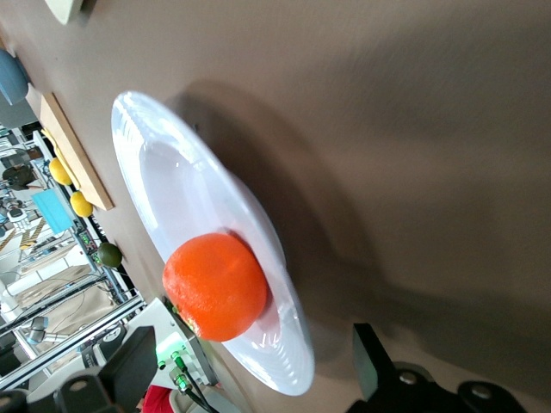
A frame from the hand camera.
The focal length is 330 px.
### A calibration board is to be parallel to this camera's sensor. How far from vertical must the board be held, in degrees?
30

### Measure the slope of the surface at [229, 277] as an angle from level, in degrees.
79

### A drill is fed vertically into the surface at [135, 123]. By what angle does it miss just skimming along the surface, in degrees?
69

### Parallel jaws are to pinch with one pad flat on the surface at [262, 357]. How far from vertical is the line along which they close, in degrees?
31

